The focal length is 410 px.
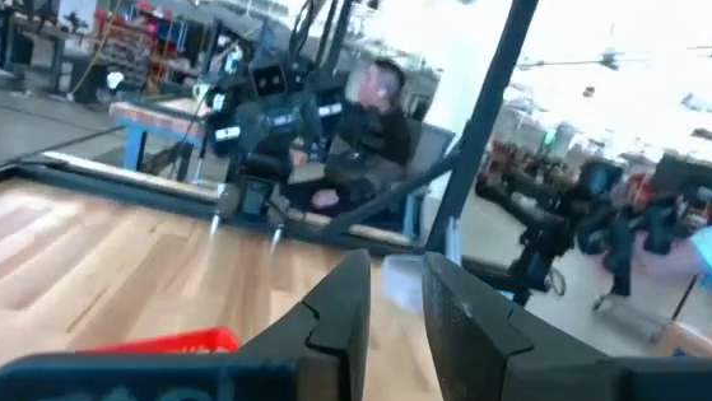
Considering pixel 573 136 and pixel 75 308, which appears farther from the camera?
pixel 573 136

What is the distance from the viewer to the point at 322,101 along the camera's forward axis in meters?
0.581

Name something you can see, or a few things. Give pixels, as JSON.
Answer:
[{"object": "person", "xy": [380, 110]}]

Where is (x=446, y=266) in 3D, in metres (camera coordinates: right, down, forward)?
(0.022, 0.016, 0.099)

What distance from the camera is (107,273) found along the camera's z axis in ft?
1.499

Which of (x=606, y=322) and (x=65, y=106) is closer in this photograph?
(x=606, y=322)

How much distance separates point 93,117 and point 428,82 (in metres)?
3.200

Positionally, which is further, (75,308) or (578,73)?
(578,73)

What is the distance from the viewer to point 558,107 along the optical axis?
3.777 metres

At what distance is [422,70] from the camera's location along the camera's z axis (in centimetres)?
380.9

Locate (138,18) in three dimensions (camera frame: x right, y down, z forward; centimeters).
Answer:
(-202.0, -169.2, 384.1)

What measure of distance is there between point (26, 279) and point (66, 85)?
439.9 cm

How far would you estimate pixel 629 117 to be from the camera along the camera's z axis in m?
3.593

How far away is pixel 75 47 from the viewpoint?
12.611ft

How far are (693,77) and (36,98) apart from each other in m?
5.958

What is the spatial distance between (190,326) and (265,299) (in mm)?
109

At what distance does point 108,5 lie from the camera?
12.456 feet

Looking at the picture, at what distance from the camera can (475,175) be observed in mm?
742
